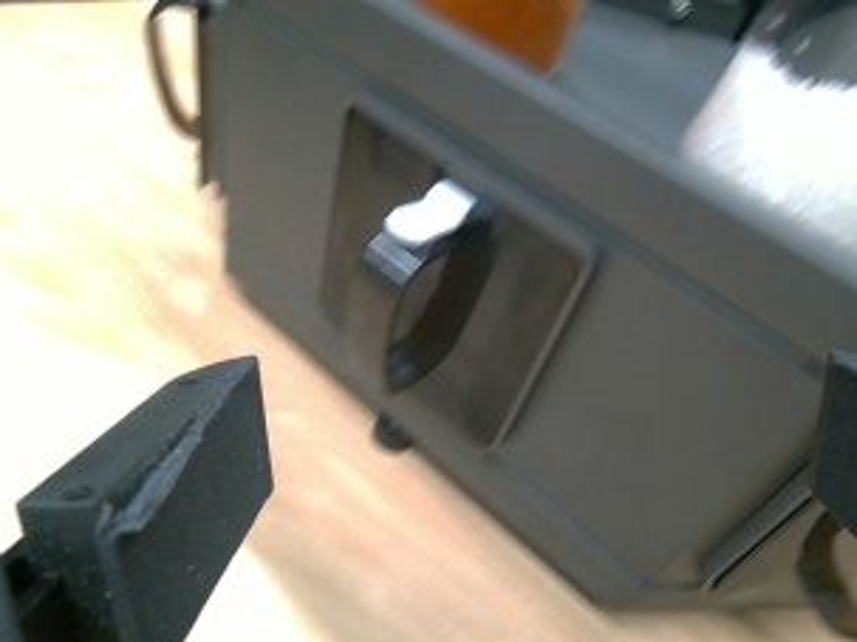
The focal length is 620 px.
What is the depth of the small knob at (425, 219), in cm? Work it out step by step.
Real size ~ 2.3 cm
Opposite edges: (395, 239), (469, 192)
Size in the image = sqrt((469 - 395)**2 + (239 - 192)**2) = 88 px
Distance from the camera = focal length * real size / size in the image = 620 * 2.3 / 88 = 16.2 cm
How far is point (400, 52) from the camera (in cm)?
15.9
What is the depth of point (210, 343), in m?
0.233
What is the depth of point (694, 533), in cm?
16.1
